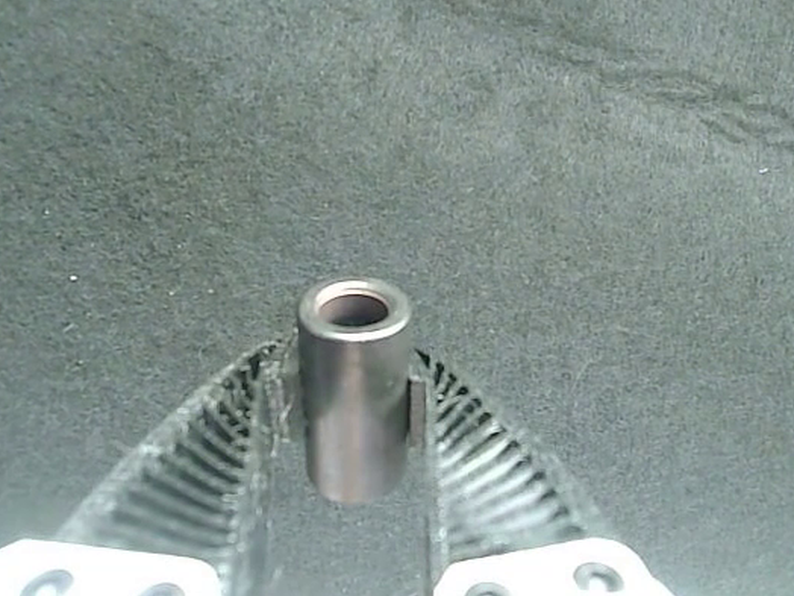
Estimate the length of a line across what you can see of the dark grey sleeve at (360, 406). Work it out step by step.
Actual size ~ 4.0 cm
Endpoints: (358, 279), (363, 502)
Size in the image = sqrt((363 - 358)**2 + (502 - 279)**2) = 223 px
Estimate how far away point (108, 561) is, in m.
0.07
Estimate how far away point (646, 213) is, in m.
0.21
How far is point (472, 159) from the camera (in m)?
0.19
